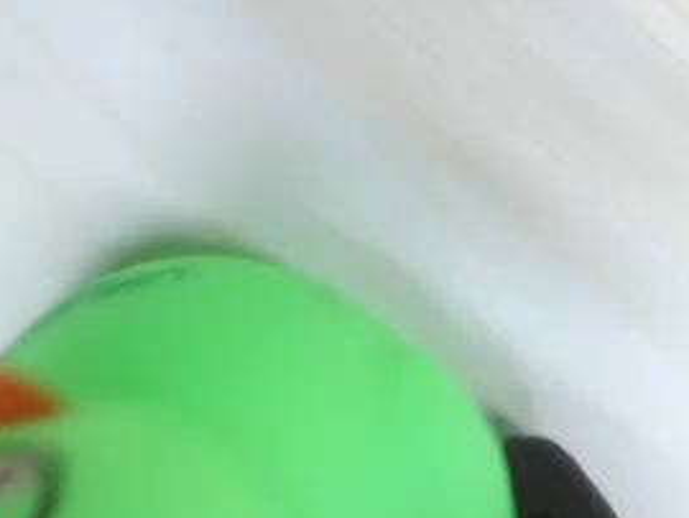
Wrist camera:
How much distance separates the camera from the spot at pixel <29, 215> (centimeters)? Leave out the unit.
11.4
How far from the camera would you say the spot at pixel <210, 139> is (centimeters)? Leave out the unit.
11.2
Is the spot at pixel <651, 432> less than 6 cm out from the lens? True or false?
false
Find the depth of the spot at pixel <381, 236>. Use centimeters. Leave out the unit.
11.5
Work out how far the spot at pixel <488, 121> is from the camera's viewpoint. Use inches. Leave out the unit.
4.3
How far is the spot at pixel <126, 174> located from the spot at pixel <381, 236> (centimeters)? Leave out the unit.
3.4
